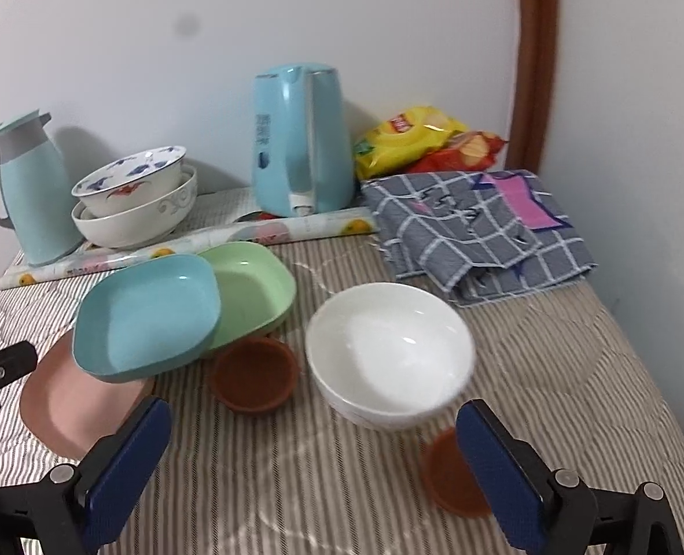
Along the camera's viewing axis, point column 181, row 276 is 12.8 inches out.
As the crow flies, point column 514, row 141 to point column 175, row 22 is 24.8 inches.
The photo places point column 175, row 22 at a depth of 15.4 inches.
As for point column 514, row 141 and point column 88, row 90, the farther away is point column 514, row 141.
